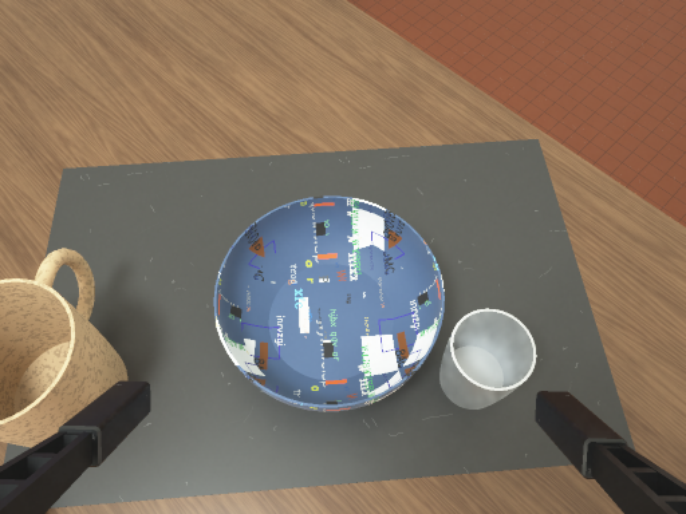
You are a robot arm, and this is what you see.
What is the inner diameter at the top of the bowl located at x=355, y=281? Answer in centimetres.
14.2
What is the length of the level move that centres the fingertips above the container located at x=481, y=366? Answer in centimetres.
11.1
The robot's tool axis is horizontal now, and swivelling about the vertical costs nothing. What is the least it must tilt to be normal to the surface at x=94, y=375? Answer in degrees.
1
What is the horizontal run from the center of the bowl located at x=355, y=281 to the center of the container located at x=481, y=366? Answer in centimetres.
10.4
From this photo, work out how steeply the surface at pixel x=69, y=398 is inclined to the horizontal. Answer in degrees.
89
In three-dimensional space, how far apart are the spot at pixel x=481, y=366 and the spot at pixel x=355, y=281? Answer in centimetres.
10.6
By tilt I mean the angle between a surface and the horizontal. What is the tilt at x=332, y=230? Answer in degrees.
54
